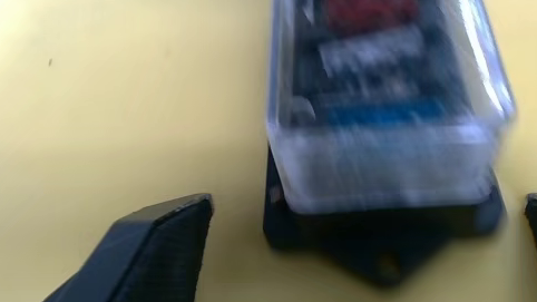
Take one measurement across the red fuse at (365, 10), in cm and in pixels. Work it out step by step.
Real span: about 1.9 cm
Opposite edges: (324, 15), (416, 4)
Span in pixels = sqrt((416 - 324)^2 + (15 - 4)^2) = 93 px
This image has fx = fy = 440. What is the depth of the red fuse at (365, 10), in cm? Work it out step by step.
Depth = focal length * real span / span in pixels = 440 * 1.9 / 93 = 9.0 cm
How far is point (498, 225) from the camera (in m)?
0.099
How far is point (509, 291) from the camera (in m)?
0.092
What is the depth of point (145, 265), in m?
0.067
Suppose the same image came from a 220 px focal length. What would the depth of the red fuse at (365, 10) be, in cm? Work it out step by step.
Depth = focal length * real span / span in pixels = 220 * 1.9 / 93 = 4.5 cm
